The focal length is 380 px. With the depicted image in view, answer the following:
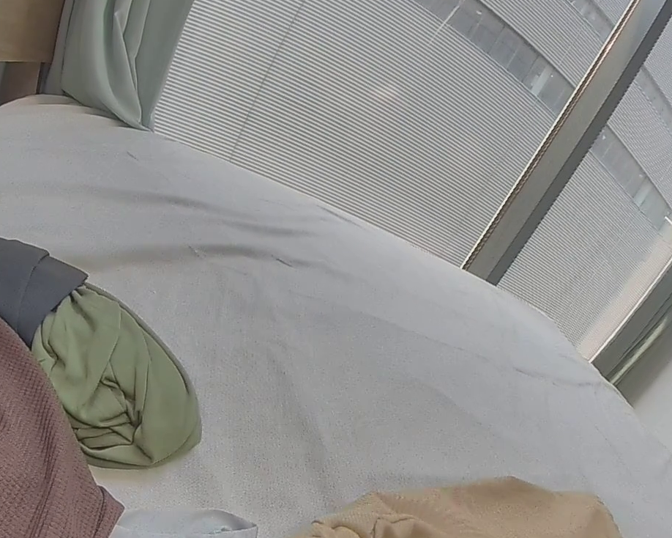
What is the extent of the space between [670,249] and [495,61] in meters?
1.363

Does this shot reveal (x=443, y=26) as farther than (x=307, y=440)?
Yes

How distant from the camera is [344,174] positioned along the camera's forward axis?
1297 millimetres

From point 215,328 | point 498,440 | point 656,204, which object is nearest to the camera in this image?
point 215,328

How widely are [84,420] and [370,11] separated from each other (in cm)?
129.8

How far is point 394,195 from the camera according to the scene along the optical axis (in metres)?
1.357

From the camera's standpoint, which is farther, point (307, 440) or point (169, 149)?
point (169, 149)

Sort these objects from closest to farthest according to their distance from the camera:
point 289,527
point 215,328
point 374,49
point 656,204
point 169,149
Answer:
point 289,527 < point 215,328 < point 169,149 < point 374,49 < point 656,204

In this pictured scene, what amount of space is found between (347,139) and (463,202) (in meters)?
0.508

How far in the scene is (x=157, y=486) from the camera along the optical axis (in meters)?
0.189

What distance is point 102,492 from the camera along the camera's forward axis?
15.3cm

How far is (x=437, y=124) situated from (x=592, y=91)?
2.105 feet

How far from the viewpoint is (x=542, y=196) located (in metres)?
1.323

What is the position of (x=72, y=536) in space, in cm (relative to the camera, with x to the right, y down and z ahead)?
(-11.9, 10.8, 11.9)

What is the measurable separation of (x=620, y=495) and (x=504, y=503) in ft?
1.220

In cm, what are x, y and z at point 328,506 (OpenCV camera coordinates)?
(-0.8, 16.1, 22.7)

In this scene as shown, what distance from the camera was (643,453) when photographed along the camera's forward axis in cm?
64.2

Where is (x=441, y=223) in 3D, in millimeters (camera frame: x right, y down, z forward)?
(400, -184, 1440)

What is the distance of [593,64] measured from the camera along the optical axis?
1266mm

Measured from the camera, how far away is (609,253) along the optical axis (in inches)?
60.15

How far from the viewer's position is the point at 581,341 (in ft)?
5.700

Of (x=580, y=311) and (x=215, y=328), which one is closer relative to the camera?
(x=215, y=328)
